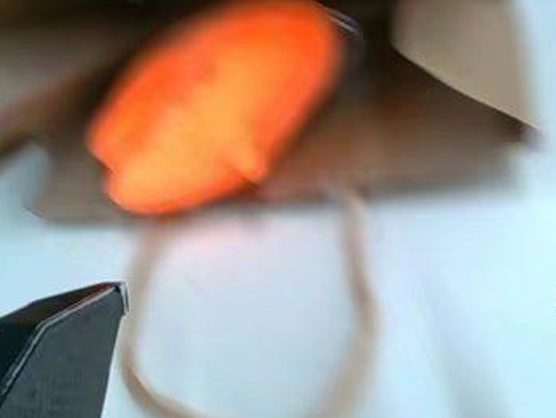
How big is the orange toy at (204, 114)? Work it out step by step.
Actual size ≈ 11.2 cm
Endpoints: (119, 206), (310, 0)
Apparent size = √((310 - 119)² + (206 - 0)²) = 281 px
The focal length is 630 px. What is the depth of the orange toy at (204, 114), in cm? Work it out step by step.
Depth = focal length · actual size / apparent size = 630 · 11.2 / 281 = 25.1 cm
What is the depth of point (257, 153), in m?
0.230
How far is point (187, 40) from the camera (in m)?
0.251
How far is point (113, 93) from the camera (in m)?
0.274
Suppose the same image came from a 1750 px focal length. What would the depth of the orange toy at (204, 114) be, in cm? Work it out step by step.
Depth = focal length · actual size / apparent size = 1750 · 11.2 / 281 = 69.8 cm
